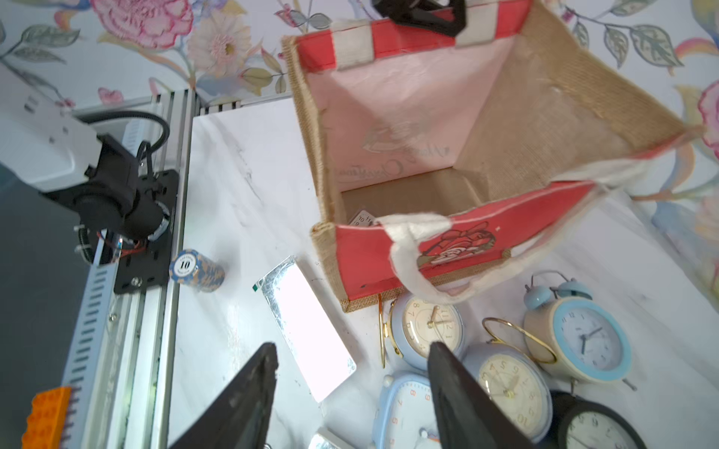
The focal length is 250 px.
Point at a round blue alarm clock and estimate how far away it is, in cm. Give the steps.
Location: (425, 330)
Edge pixels: (391, 343), (458, 312)
Apparent size = sqrt((458 - 391)^2 + (343 - 312)^2) = 74 px
Actual size ≈ 8.5 cm
Depth = focal length * actual size / apparent size = 250 * 8.5 / 74 = 28.7 cm
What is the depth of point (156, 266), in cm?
37.4
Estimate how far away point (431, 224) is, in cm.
13.6
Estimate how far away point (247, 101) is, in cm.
59.3
